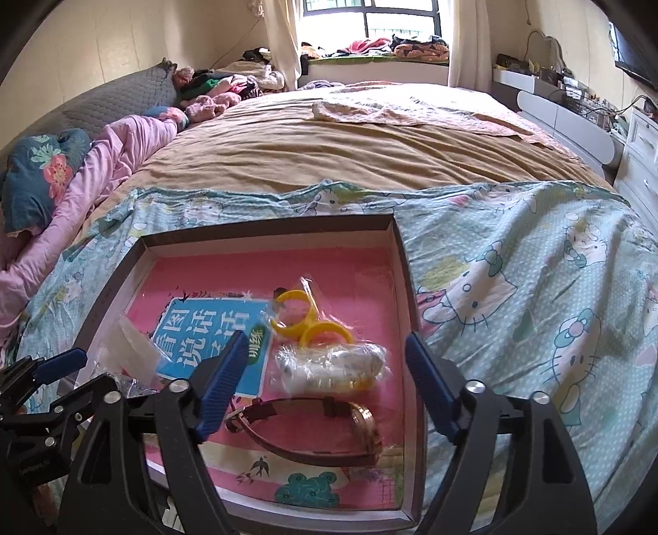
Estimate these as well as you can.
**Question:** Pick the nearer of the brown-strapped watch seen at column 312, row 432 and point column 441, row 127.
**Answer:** the brown-strapped watch seen at column 312, row 432

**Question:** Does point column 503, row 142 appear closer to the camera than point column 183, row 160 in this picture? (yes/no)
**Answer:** yes

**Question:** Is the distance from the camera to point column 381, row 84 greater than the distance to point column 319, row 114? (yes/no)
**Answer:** yes

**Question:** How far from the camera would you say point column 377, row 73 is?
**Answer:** 75.1 inches

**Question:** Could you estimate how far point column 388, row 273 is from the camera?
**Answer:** 8.3 inches

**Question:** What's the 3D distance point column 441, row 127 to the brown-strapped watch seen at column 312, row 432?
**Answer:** 24.7 inches

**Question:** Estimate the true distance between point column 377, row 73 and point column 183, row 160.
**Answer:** 90.4 inches

